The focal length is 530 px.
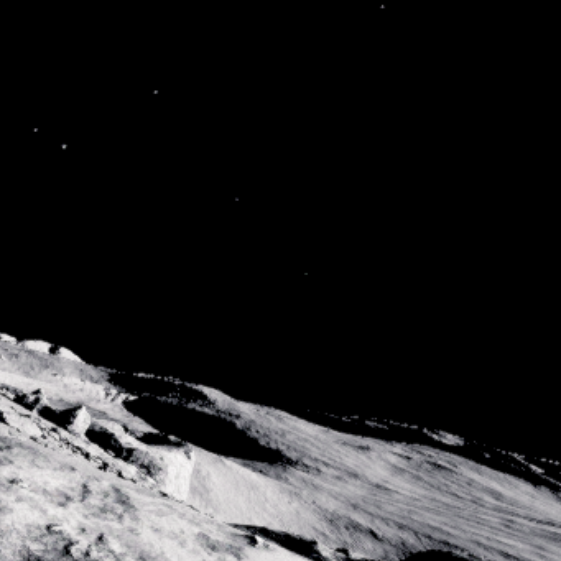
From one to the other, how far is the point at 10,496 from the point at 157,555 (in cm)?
265

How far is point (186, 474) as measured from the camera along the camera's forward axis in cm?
5976

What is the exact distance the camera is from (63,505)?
8.39 meters

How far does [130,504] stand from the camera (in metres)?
9.99

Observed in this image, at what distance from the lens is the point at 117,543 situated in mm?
7649

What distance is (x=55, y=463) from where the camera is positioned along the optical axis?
1067cm

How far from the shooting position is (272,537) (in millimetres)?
13252

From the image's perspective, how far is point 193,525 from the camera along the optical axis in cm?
1042

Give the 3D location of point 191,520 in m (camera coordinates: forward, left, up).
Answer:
(10.78, 1.97, -5.41)

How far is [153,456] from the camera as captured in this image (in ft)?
160

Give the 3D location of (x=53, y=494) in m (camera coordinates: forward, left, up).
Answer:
(8.78, 4.24, -4.02)

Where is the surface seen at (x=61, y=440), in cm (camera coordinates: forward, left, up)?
(2674, 1218, -899)

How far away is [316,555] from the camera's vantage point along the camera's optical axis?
12.6 m
